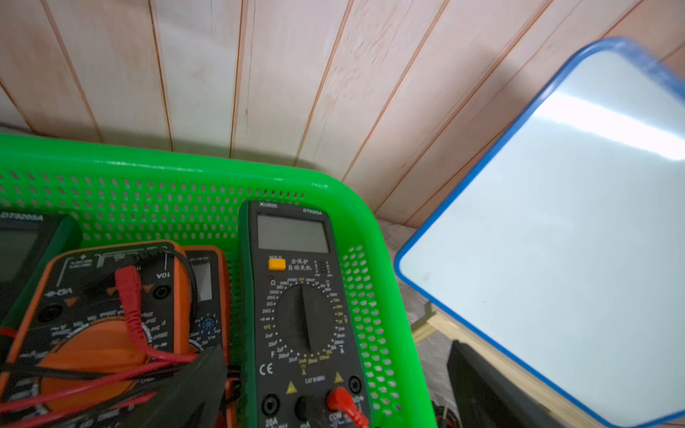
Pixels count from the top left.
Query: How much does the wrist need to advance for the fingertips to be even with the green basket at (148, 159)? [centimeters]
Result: 11.7
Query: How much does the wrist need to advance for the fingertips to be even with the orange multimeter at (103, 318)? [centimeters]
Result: 3.6
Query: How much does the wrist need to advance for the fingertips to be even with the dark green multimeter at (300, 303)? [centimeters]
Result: 6.7
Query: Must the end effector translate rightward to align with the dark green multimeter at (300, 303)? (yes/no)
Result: no
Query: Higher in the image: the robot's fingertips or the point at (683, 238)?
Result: the point at (683, 238)
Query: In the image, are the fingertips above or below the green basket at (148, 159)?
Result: below
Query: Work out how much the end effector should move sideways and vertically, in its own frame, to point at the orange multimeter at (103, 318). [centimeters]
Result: left 13.3; down 2.1
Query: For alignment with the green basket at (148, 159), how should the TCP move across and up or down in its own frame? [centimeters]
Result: left 14.1; up 4.4
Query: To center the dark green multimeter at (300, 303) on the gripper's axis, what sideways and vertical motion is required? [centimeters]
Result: left 2.6; down 4.1
